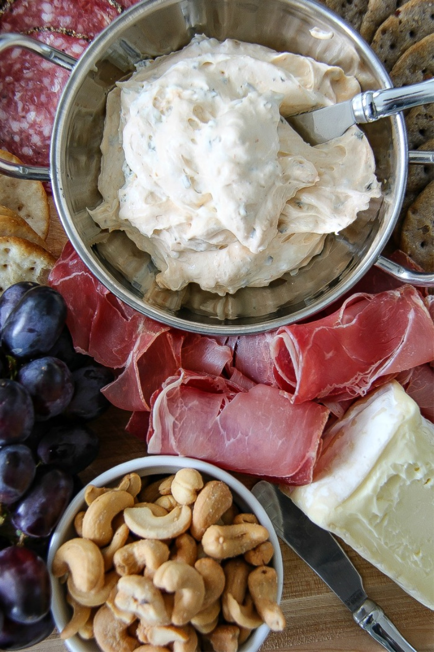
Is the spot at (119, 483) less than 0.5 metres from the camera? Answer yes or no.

Yes

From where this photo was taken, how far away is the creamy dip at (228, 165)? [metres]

0.270 metres or so.

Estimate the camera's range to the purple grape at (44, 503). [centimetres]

Estimated at 28.0 centimetres.

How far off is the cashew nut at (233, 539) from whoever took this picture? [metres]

Approximately 0.276 metres.

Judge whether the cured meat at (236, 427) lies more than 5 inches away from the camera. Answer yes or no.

Yes

